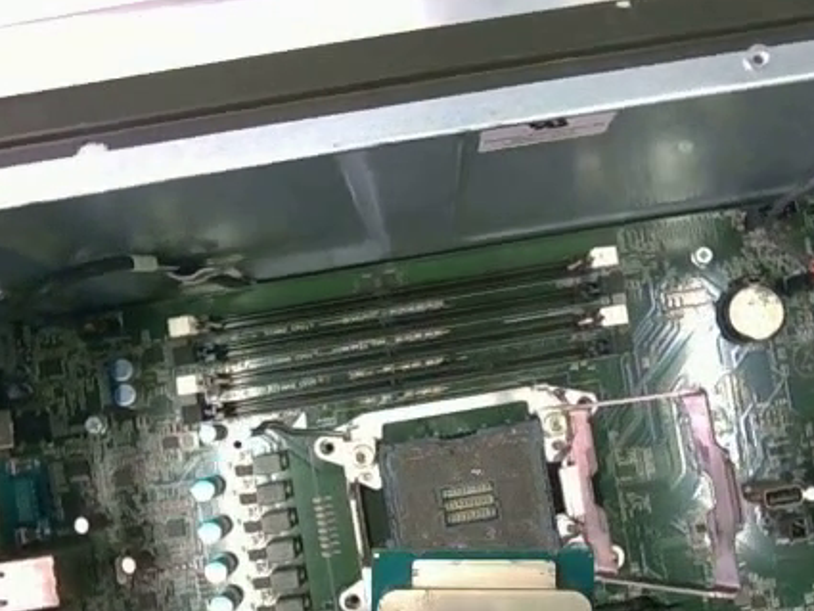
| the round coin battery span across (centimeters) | 2.5 |
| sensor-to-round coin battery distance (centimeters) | 27.5 |
